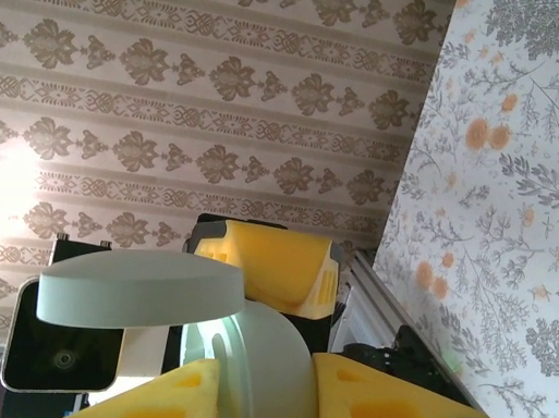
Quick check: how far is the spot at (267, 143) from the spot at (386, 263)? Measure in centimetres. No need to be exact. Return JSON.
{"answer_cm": 28}
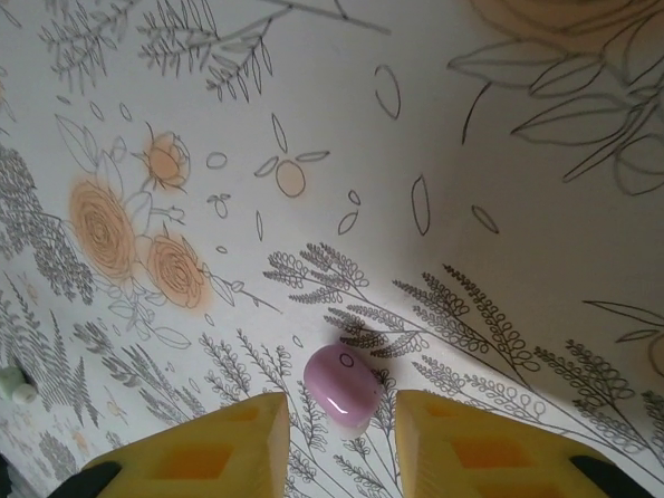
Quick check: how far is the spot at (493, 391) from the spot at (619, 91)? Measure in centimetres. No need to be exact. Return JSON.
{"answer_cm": 7}
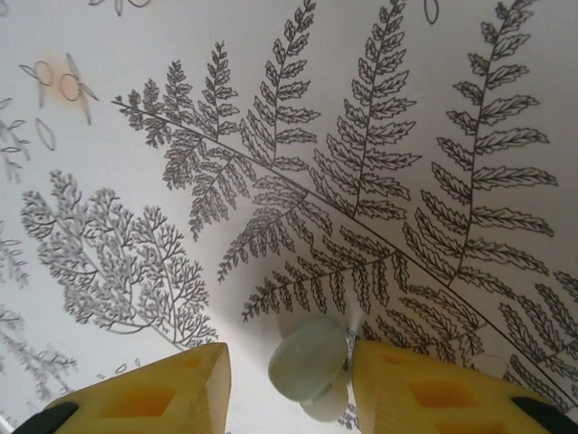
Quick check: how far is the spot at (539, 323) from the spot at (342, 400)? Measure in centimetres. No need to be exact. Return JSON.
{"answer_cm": 5}
